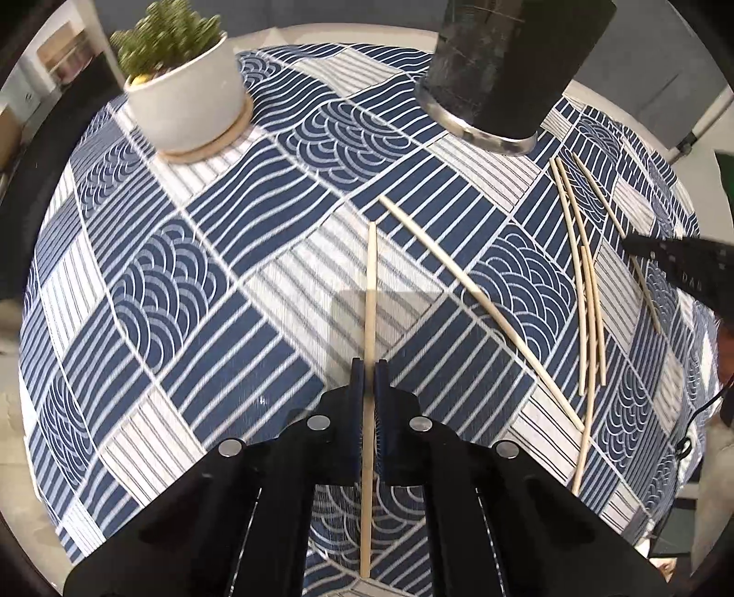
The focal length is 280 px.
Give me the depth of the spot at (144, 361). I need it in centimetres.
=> about 11.8cm
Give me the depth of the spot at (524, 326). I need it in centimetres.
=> about 14.4cm
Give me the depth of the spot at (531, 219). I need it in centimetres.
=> about 16.6cm
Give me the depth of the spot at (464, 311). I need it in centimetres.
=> about 14.3cm
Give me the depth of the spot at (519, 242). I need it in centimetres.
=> about 15.9cm
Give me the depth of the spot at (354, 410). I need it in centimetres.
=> about 8.4cm
